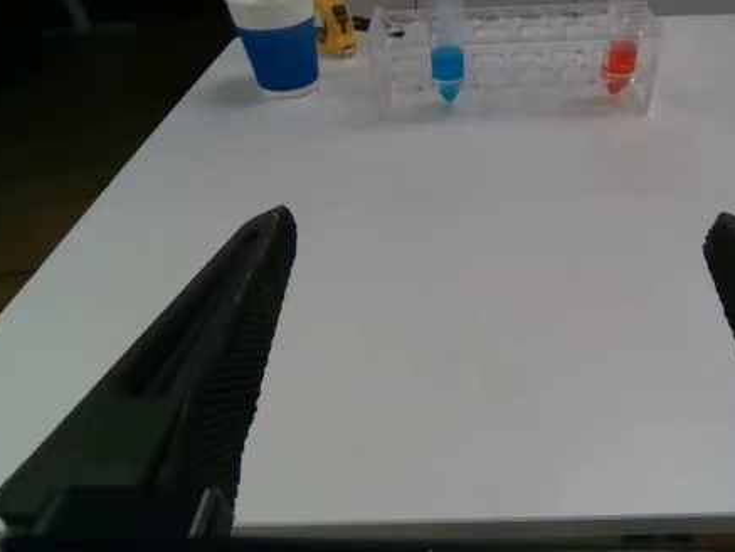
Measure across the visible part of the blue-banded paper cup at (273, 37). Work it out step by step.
Real span ≈ 6.3 cm
Endpoints: (243, 39), (315, 36)
Span in pixels = √((315 - 243)² + (39 - 36)²) = 72 px
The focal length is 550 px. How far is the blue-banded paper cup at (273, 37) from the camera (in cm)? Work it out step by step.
Distance from the camera = focal length · real span / span in pixels = 550 · 6.3 / 72 = 48.1 cm
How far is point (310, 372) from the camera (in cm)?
27.1
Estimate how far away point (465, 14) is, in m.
0.485
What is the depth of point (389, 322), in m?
0.295
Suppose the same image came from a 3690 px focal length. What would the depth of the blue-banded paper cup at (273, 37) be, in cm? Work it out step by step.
Distance from the camera = focal length · real span / span in pixels = 3690 · 6.3 / 72 = 322.9 cm
